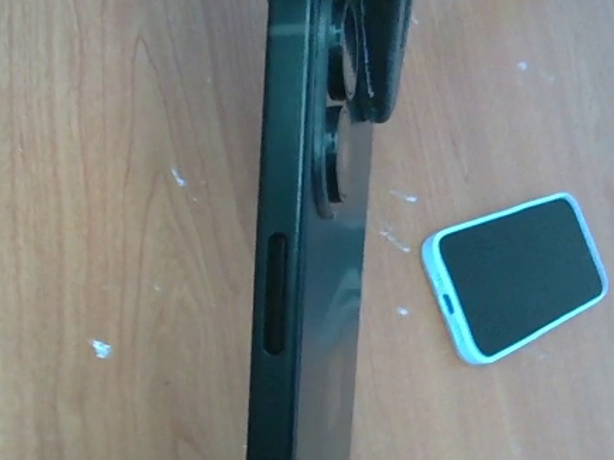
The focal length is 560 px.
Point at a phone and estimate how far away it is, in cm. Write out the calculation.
Position in the image: (517, 271)
Edges: (493, 214), (540, 334)
Size in the image = sqrt((540 - 493)^2 + (334 - 214)^2) = 129 px
Physical size: about 7.5 cm
Depth = focal length * physical size / size in the image = 560 * 7.5 / 129 = 32.6 cm
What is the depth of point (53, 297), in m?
0.202
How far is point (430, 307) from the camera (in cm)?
29.7
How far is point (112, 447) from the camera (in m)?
0.200
